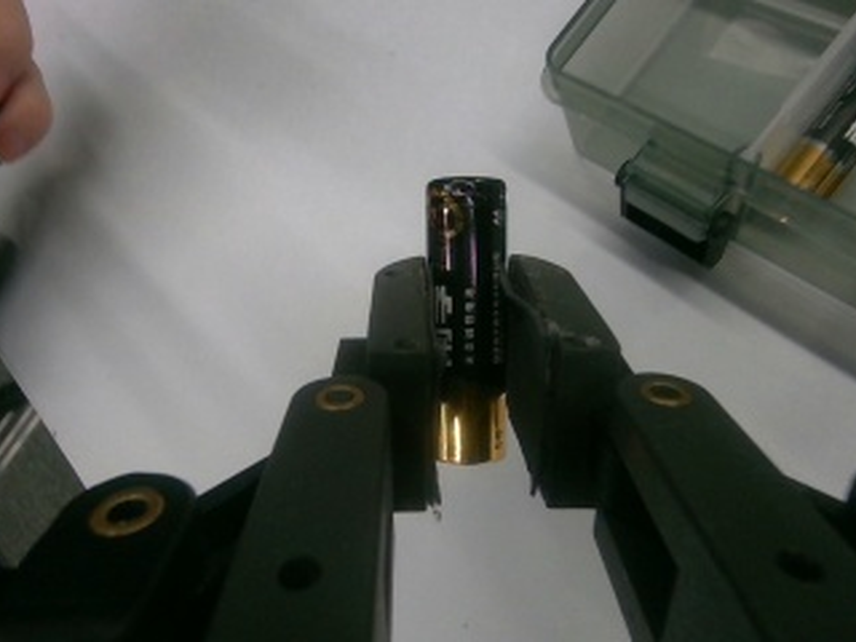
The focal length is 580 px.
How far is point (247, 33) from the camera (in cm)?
22.5
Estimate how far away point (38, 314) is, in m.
0.234
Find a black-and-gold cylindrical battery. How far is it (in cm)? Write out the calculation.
Pixel: (466, 209)
Edges: (465, 177), (468, 461)
Span in pixels = sqrt((468 - 465)^2 + (461 - 177)^2) = 284 px
Physical span ≈ 5.0 cm
Distance = focal length * physical span / span in pixels = 580 * 5.0 / 284 = 10.2 cm
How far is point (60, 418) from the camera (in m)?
0.217
